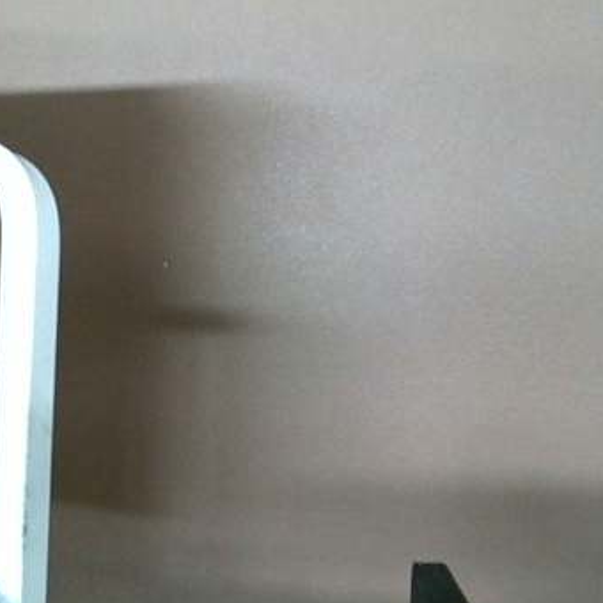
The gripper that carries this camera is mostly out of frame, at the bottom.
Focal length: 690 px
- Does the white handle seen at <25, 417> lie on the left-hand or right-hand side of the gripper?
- Left
